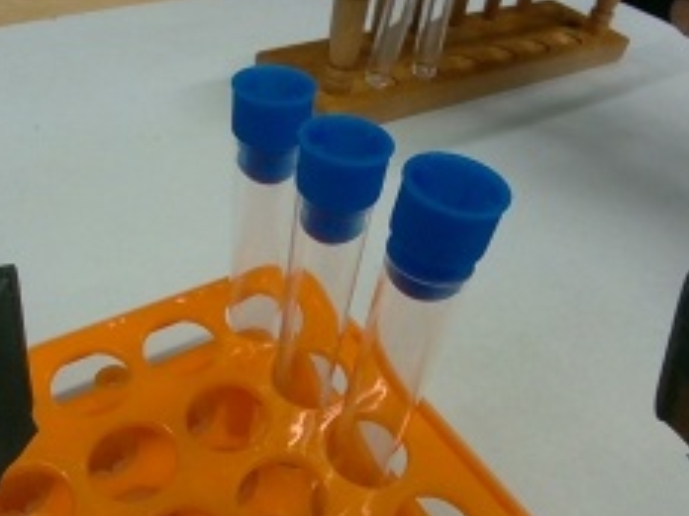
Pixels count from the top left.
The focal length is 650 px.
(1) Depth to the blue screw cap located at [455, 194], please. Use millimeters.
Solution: 98
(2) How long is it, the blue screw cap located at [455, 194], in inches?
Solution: 0.9
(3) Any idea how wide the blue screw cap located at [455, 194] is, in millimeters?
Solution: 15
